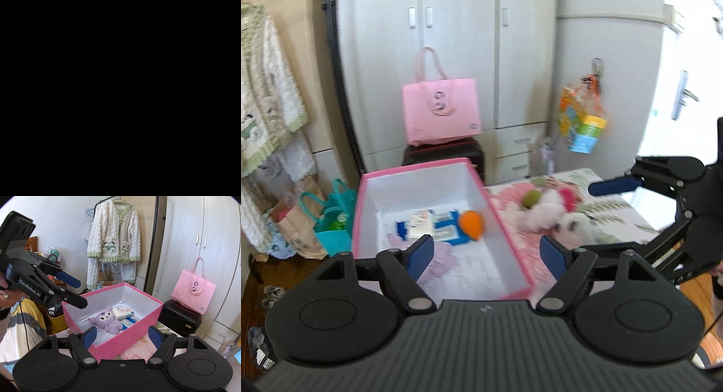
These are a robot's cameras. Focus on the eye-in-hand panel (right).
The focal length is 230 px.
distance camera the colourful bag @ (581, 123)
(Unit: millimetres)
around 863 mm
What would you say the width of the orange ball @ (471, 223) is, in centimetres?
around 5.3 cm
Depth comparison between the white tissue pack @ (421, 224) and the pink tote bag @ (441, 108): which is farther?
the pink tote bag
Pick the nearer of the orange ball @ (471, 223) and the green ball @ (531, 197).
the orange ball
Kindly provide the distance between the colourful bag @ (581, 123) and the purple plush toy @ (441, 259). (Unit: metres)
around 0.800 m
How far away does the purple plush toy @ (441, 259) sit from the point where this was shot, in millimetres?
around 345 mm
